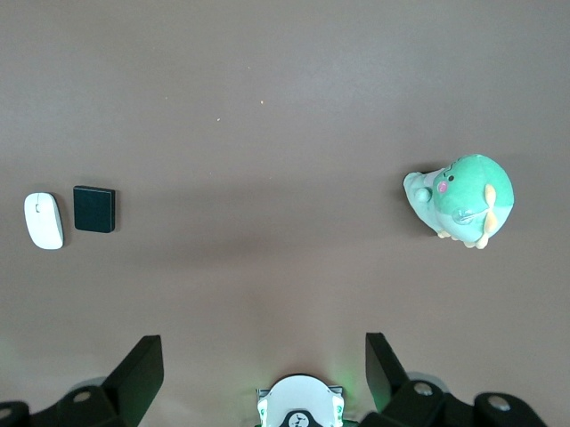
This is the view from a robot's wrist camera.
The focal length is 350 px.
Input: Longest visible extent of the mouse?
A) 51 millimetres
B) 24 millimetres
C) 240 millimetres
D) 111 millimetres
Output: D) 111 millimetres
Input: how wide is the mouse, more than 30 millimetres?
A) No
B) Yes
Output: B) Yes
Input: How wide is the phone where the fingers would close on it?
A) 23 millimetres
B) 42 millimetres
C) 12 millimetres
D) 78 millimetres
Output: D) 78 millimetres
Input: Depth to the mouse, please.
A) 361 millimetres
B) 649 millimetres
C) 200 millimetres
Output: B) 649 millimetres
